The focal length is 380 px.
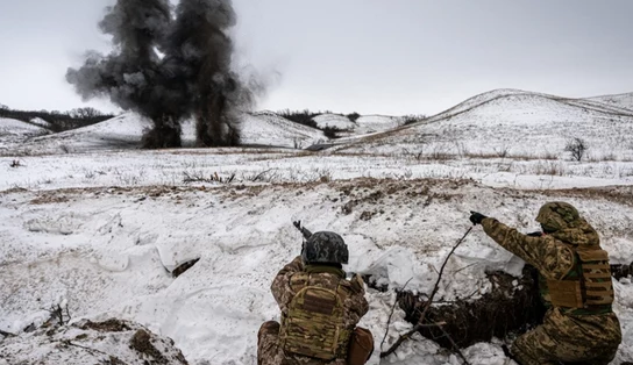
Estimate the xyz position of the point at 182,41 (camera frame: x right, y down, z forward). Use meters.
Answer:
(-12.90, -13.55, 35.25)

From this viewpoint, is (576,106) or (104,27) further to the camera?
(576,106)

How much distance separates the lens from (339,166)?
46.1 ft

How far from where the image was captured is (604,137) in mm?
27449

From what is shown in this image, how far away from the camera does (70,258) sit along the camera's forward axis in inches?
237

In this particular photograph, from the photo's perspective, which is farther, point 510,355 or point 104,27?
point 104,27

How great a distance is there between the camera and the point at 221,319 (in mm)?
4572

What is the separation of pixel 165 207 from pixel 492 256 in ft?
18.0

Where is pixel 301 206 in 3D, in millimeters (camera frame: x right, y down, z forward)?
(-243, 383, 6113)

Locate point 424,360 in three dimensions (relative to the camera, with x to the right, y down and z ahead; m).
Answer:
(1.08, 1.79, 3.85)

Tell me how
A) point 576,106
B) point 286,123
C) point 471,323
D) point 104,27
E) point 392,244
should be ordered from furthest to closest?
point 286,123 → point 576,106 → point 104,27 → point 392,244 → point 471,323

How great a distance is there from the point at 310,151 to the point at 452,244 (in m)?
23.6

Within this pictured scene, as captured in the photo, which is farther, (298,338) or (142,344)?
(142,344)

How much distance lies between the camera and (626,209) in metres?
5.53

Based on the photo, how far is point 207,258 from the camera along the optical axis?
5.50 metres

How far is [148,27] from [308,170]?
95.0 feet

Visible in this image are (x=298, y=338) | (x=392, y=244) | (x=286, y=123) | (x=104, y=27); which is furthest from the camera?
(x=286, y=123)

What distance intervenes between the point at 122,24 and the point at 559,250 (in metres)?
38.4

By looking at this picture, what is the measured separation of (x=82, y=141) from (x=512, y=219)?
3868 cm

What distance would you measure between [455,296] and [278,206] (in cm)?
312

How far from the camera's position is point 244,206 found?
21.6ft

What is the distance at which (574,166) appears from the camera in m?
12.5

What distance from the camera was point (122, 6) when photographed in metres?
32.7
